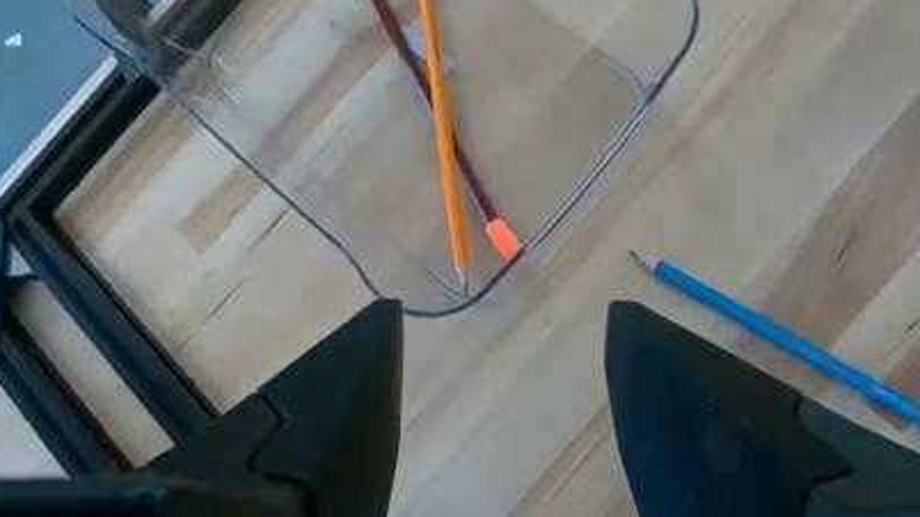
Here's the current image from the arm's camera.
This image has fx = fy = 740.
**In the gripper frame, what is the left/right and up/down move toward the blue pencil @ (x=831, y=374), in centimeters? Answer in JSON. Count left and down as positive.**
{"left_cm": -16.1, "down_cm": 12.7}

**How far does the orange pencil @ (x=445, y=113) sit from the gripper fingertips, in centimeters? Answer in JSON.**
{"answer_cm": 29.1}

**What is the projected distance from the fingertips to the blue pencil @ (x=831, y=374) along the approach direction, in centimeters? Answer in JSON.**
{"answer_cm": 19.0}

